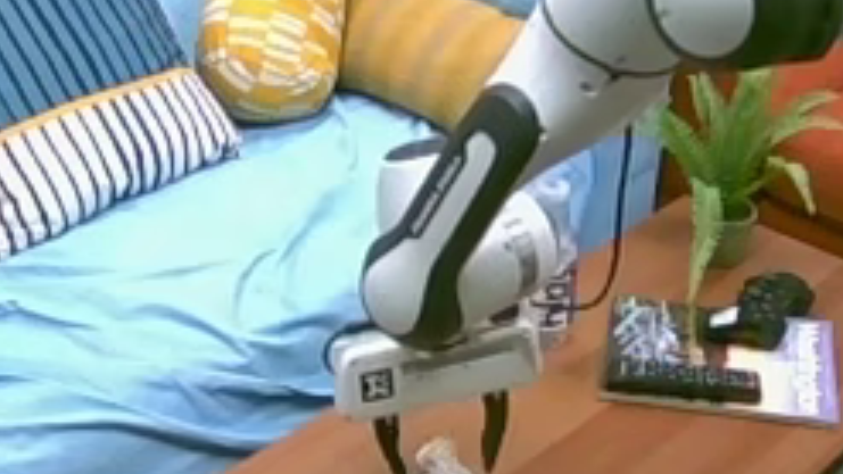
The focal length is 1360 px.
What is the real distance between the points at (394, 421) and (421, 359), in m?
0.069
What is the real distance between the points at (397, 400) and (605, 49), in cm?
44.9
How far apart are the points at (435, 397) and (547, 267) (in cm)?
20.1
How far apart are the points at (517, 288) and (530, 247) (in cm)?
3.6
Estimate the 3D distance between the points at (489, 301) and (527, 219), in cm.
8.2
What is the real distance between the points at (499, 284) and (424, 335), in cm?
7.7
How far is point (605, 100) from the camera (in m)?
0.955
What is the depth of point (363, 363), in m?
1.238
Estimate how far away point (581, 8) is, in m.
0.927
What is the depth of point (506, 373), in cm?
129.0
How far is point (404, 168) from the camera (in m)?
1.153
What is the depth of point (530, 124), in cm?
95.8
